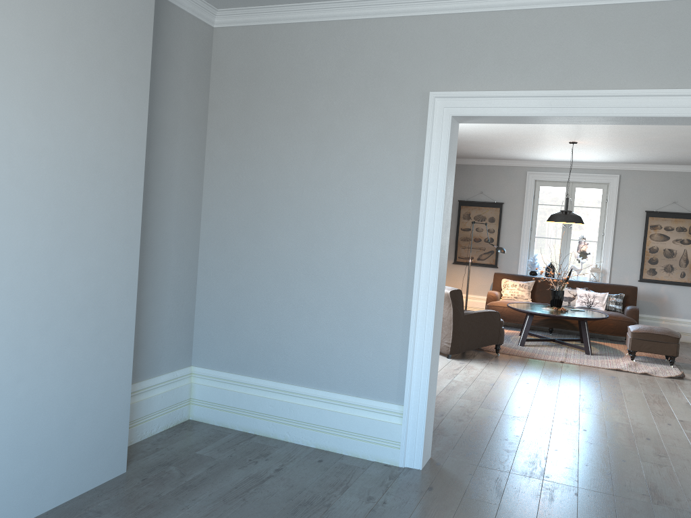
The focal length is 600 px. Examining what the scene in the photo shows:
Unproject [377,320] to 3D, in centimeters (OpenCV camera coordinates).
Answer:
(19, 40, 362)

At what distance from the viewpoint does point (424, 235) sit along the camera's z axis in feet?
11.4

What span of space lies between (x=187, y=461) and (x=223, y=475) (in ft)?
0.91

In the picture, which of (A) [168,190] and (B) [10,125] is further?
(A) [168,190]

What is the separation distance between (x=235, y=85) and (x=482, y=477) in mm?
2893

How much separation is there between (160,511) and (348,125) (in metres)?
2.35

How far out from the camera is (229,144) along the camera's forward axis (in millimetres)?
3980

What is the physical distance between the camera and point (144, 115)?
3072 millimetres

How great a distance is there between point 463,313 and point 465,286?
398 cm

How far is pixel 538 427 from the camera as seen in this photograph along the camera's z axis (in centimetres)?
448

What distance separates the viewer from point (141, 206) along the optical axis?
3109 mm

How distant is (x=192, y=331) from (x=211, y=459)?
0.97 m

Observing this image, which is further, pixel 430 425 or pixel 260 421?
pixel 260 421

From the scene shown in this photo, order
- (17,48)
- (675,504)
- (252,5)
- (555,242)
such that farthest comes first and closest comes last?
(555,242) → (252,5) → (675,504) → (17,48)

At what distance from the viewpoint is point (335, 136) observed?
12.1 ft

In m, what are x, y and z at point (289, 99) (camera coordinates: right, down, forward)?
(-0.35, -0.99, 3.81)

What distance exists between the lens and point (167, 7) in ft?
11.7

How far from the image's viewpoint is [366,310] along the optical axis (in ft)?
11.9

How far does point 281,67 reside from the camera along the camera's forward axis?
3.83 meters

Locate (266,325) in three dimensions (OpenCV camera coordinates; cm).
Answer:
(-51, 46, 390)

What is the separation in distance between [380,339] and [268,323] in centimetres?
76

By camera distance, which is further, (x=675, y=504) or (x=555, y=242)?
(x=555, y=242)

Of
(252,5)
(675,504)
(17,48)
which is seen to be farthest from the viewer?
(252,5)
